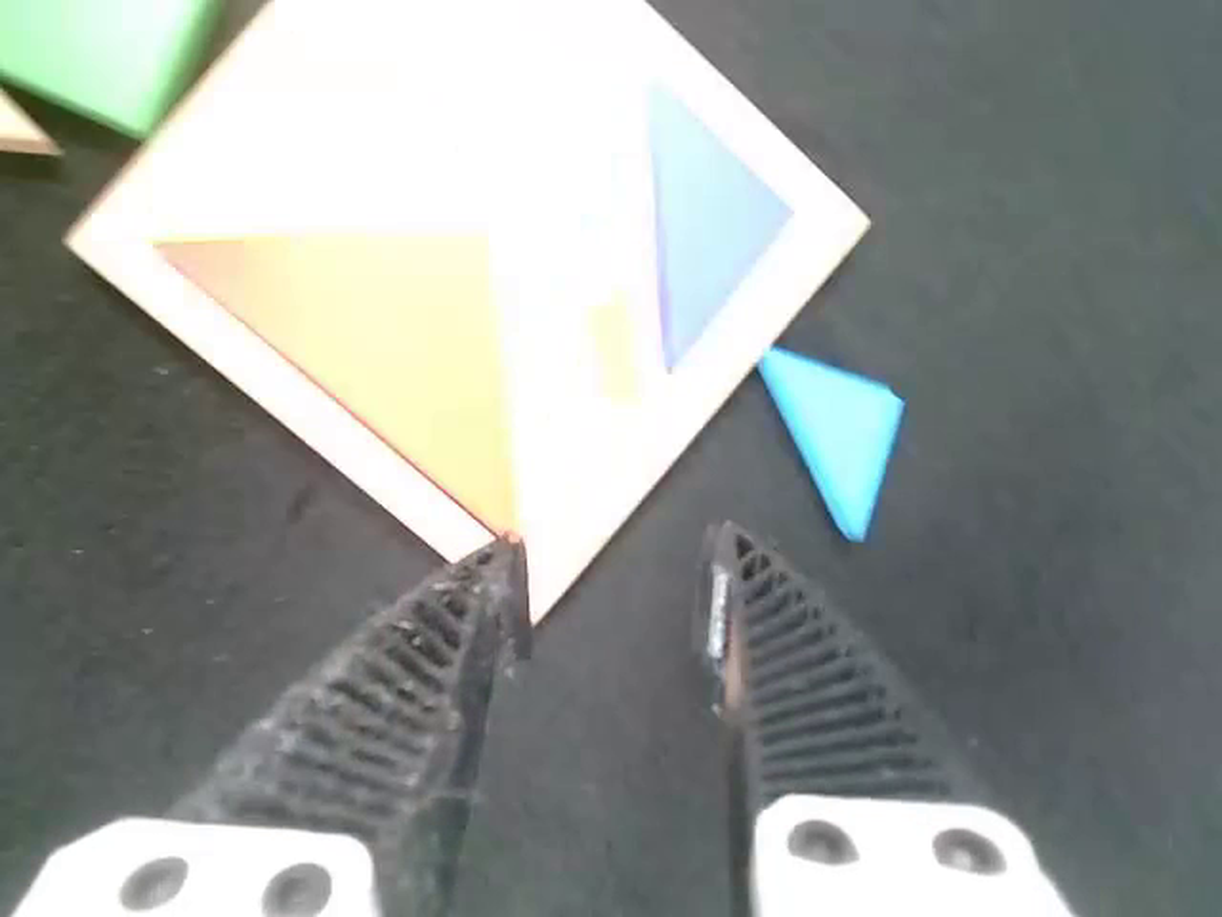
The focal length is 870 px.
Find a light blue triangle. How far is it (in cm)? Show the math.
Pixel: (841, 430)
Endpoints: (798, 453), (902, 401)
Apparent size = √((902 − 798)² + (453 − 401)²) = 116 px
Physical size ≈ 2.7 cm
Depth = focal length × physical size ÷ apparent size = 870 × 2.7 ÷ 116 = 20.2 cm
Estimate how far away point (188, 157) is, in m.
0.184
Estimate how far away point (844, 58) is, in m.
0.208
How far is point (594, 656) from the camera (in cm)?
19.9
